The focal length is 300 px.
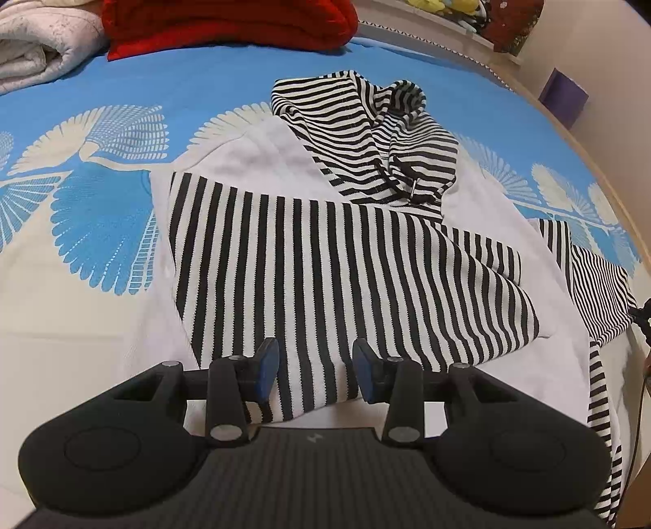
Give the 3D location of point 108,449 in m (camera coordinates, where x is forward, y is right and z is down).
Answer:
(0.045, -0.045, 0.038)

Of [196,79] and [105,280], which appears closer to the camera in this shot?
[105,280]

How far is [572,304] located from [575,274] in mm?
60

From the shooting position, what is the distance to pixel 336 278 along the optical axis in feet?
0.830

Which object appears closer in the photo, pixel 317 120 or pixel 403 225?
pixel 403 225

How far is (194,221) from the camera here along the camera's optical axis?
24.3 cm

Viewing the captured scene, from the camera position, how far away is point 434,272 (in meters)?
0.278

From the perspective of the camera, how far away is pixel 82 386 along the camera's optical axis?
0.558ft

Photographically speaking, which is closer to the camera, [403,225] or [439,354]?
[439,354]

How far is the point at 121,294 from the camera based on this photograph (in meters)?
0.217

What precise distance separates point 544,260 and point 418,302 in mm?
264

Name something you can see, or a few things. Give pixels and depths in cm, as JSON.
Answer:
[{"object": "striped garment", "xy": [349, 260], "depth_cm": 26.5}, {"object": "red blanket", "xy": [228, 24], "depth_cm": 47.5}, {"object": "bed", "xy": [121, 227], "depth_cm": 24.8}]

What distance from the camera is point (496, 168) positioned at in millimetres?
464

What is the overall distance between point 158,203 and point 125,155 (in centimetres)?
13.8

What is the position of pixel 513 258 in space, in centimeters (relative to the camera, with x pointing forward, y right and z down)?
(30.8, 23.2, -1.8)

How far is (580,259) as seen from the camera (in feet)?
1.255

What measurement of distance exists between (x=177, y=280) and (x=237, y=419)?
6.94 inches

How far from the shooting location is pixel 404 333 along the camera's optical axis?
24.0 cm
